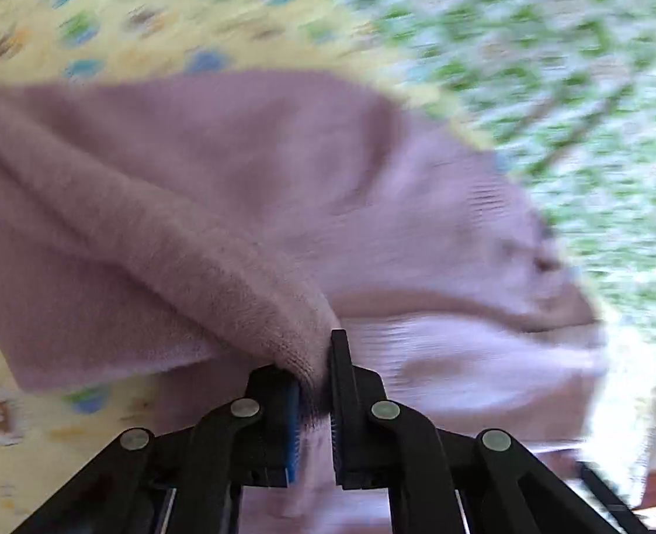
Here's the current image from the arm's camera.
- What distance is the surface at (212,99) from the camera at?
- As far as I can tell, the surface at (212,99) is 0.210 meters from the camera.
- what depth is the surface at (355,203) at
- The depth of the surface at (355,203) is 0.253 meters.
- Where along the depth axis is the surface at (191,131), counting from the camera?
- Looking through the camera, the surface at (191,131) is about 0.199 meters away.
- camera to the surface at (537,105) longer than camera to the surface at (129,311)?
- yes
